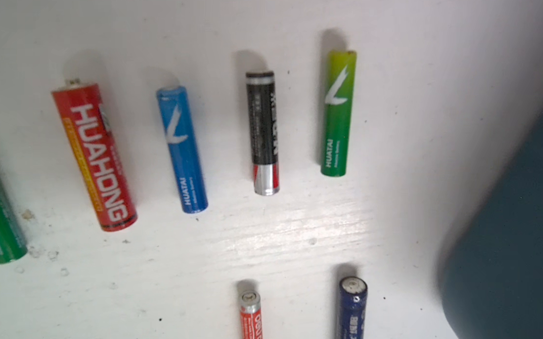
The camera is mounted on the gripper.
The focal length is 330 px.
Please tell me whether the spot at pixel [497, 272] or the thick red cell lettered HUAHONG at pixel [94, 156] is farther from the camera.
spot at pixel [497, 272]
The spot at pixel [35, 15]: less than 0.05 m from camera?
No
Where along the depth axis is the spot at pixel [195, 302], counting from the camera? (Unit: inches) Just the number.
5.9
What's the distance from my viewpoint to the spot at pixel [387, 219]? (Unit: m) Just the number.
0.149
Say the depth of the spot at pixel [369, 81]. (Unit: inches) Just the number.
5.0
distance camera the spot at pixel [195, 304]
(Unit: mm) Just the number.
150
